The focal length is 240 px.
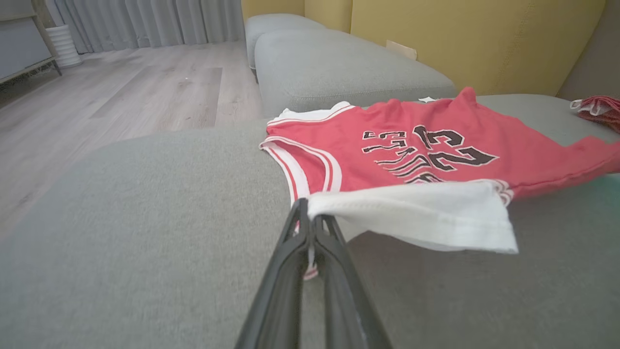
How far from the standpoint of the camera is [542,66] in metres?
0.622

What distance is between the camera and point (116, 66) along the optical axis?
2229mm

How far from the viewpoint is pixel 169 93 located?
1593 millimetres

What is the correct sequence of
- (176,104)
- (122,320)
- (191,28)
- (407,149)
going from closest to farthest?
(122,320) → (407,149) → (176,104) → (191,28)

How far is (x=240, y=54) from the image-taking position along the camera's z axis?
252.8cm

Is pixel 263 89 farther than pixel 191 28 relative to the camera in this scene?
No

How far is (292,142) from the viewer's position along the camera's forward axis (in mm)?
312

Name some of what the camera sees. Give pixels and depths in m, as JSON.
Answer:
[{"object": "pale plank floor", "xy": [121, 97], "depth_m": 1.550}]

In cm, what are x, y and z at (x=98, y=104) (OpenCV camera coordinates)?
(-136.0, -51.6, 146.8)

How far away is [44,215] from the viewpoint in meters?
0.252

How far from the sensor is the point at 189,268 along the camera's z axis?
19.0 cm

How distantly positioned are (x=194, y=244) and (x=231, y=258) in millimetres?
39

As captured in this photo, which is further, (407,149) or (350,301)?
(407,149)

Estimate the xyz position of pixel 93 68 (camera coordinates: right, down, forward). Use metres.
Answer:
(-2.135, -1.150, 2.225)

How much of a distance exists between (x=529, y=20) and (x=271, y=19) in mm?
1917

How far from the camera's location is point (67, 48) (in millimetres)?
2201

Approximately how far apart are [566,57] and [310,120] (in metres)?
0.820

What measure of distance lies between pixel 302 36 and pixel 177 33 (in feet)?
9.215
